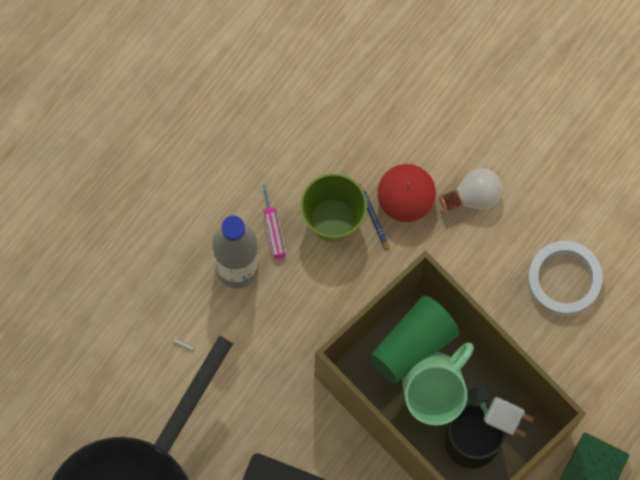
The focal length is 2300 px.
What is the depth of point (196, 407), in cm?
314.9
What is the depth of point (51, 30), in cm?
327.7
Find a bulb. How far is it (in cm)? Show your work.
Location: (474, 191)
Opposite edges: (469, 172), (471, 207)
Size in pixels = sqrt((471 - 469)^2 + (207 - 172)^2) = 35 px
Physical size ≈ 4.8 cm
Depth = focal length * physical size / size in pixels = 2300 * 4.8 / 35 = 315.4 cm
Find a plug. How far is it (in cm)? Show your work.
Location: (506, 417)
Opposite edges: (503, 430), (515, 406)
Size in pixels = sqrt((515 - 503)^2 + (430 - 406)^2) = 27 px
Physical size ≈ 3.6 cm
Depth = focal length * physical size / size in pixels = 2300 * 3.6 / 27 = 306.7 cm
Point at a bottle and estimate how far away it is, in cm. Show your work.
Location: (235, 253)
Opposite edges: (213, 254), (257, 248)
Size in pixels = sqrt((257 - 213)^2 + (254 - 248)^2) = 44 px
Physical size ≈ 5.8 cm
Depth = focal length * physical size / size in pixels = 2300 * 5.8 / 44 = 303.2 cm
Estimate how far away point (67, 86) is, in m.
3.257
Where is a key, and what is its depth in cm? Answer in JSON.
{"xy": [479, 397], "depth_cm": 305.6}
